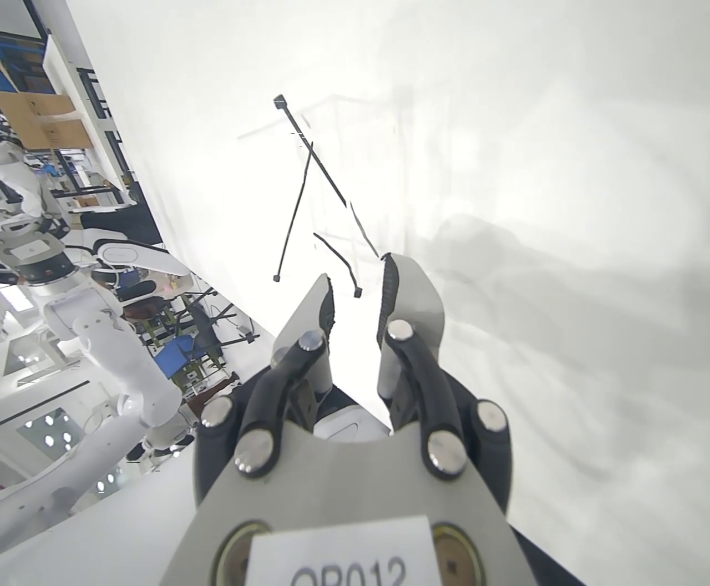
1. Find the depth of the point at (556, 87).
8.9 cm.
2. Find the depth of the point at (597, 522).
13.7 cm.
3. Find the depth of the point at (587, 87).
8.4 cm.
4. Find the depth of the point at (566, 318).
11.3 cm.
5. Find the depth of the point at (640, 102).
7.8 cm.
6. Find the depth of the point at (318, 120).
16.4 cm.
